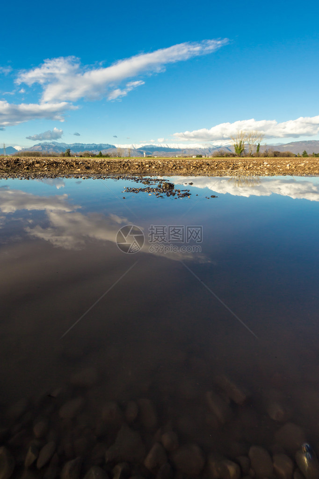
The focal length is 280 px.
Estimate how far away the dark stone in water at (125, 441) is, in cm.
69.5
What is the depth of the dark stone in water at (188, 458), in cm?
67.6
